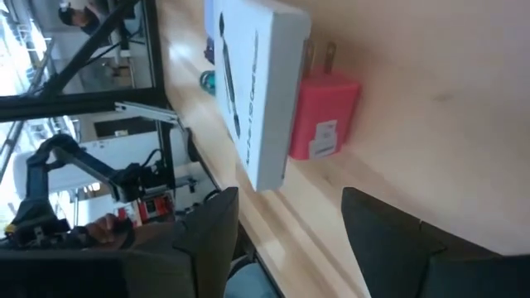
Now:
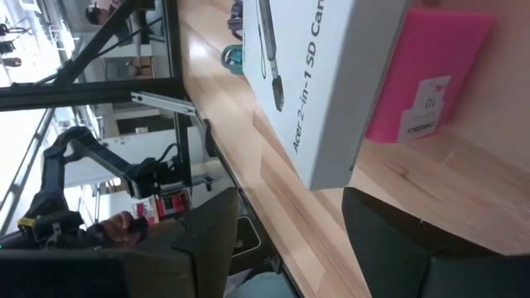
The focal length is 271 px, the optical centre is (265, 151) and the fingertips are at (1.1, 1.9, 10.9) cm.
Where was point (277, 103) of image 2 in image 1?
[237, 132]
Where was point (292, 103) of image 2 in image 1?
[244, 135]
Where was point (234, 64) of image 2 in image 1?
[210, 87]
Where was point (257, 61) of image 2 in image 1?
[225, 99]
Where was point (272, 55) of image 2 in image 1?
[233, 99]
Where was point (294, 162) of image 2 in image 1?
[247, 172]
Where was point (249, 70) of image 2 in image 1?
[220, 102]
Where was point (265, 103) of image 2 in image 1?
[230, 128]
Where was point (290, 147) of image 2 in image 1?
[244, 163]
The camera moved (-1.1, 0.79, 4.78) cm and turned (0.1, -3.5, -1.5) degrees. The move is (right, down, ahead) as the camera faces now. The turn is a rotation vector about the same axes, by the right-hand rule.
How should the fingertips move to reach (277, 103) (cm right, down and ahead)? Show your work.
Match in image 1: (237, 132)
Lens distortion: small
With the camera's turn undone = (237, 132) rotated by (-0.1, 3.5, 1.5) degrees = (254, 132)
Disparity in y = 132 − 103 = 29 px
Pixels from centre = 132 − 151 = -19 px
Depth = (focal length × move down − pixels from centre × move ahead) ÷ disparity = (271 × 0.79 − (-19) × 4.78) ÷ 29 = (214.09 − (-90.82)) ÷ 29 = 304.91 ÷ 29 = 10.5 cm
Right of the camera = (x − centre x) × depth ÷ focal length = (277 − 265) × 10.5 ÷ 271 = 0.5 cm
Down from the camera = (y − centre y) × depth ÷ focal length = (103 − 151) × 10.5 ÷ 271 = -1.9 cm
From the fingertips = (right, down, depth) − fingertips = (0.5, -1.9, 10.5) − (1.1, 1.9, 10.9) = (-0.6, -3.8, -0.4) cm
Between the fingers? no
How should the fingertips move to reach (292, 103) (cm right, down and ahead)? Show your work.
Match in image 1: (244, 135)
Lens distortion: small
With the camera's turn undone = (244, 135) rotated by (-0.1, 3.5, 1.5) degrees = (261, 135)
Disparity in y = 135 − 103 = 32 px
Pixels from centre = 135 − 151 = -16 px
Depth = (focal length × move down − pixels from centre × move ahead) ÷ disparity = (271 × 0.79 − (-16) × 4.78) ÷ 32 = (214.09 − (-76.48)) ÷ 32 = 290.57 ÷ 32 = 9.1 cm
Right of the camera = (x − centre x) × depth ÷ focal length = (292 − 265) × 9.1 ÷ 271 = 0.9 cm
Down from the camera = (y − centre y) × depth ÷ focal length = (103 − 151) × 9.1 ÷ 271 = -1.6 cm
From the fingertips = (right, down, depth) − fingertips = (0.9, -1.6, 9.1) − (1.1, 1.9, 10.9) = (-0.2, -3.5, -1.8) cm
Between the fingers? no
